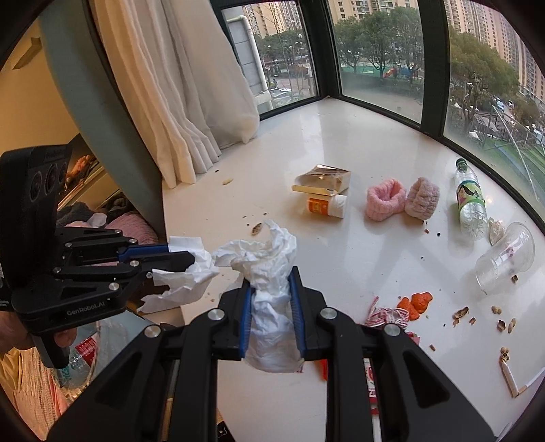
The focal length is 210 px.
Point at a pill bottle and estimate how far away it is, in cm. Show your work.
Location: (332, 206)
Endpoints: (307, 200), (345, 207)
Size in pixels = √((345 − 307)² + (207 − 200)²) = 39 px
True size ≈ 6.9 cm
Depth = focal length × true size ÷ size in pixels = 210 × 6.9 ÷ 39 = 37.2 cm
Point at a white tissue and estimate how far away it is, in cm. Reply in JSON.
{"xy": [188, 286], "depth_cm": 13.8}
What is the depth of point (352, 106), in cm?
68.5
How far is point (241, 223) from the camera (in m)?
0.416
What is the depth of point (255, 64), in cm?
60.3
